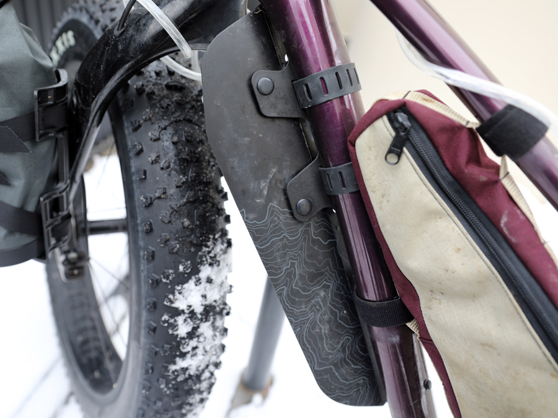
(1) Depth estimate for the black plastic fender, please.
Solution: Approx. 43.5 centimetres
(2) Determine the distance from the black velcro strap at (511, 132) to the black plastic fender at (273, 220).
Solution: Approx. 20.4 centimetres
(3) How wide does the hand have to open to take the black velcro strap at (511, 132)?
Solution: Approx. 4.0 centimetres
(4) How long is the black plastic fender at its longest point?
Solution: Approx. 35.4 centimetres
